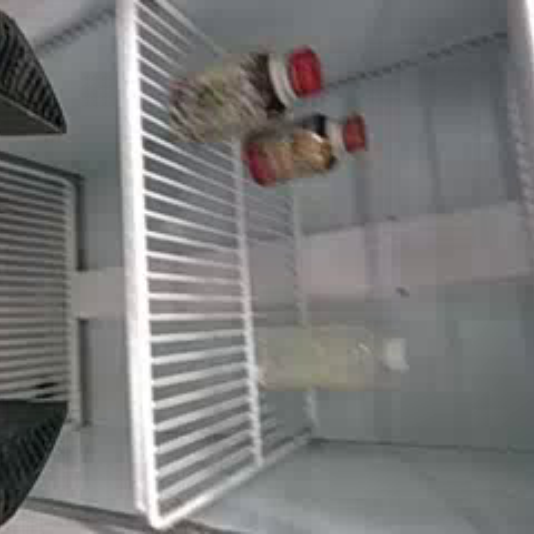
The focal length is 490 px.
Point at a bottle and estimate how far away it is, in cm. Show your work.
Position in the image: (230, 99)
Edge pixels: (172, 120), (319, 66)
Apparent span = √((319 − 172)² + (120 − 66)²) = 157 px
Actual span ≈ 13.2 cm
Depth = focal length × actual span ÷ apparent span = 490 × 13.2 ÷ 157 = 41.2 cm
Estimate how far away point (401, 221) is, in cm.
60.4
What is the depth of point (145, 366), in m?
0.363
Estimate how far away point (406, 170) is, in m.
0.626
